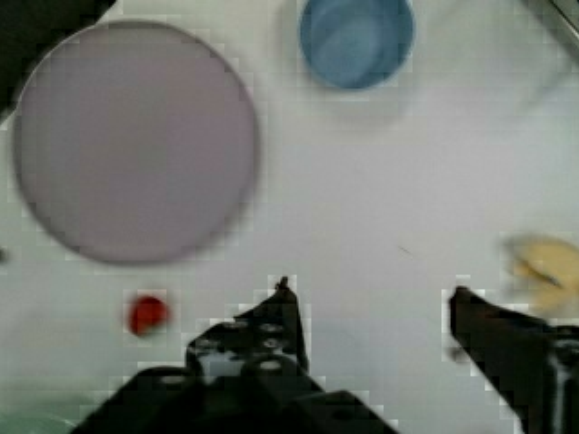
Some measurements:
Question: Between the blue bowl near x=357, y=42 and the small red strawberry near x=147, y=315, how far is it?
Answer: Measured in 3D, the distance from the small red strawberry near x=147, y=315 to the blue bowl near x=357, y=42 is 33.1 centimetres.

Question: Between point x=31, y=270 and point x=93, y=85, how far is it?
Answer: Measured in 3D, the distance from point x=93, y=85 to point x=31, y=270 is 18.5 centimetres.

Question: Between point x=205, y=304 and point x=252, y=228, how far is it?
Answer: Measured in 3D, the distance from point x=252, y=228 to point x=205, y=304 is 8.6 centimetres.

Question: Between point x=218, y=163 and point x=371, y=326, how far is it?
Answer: Measured in 3D, the distance from point x=371, y=326 to point x=218, y=163 is 21.4 centimetres.

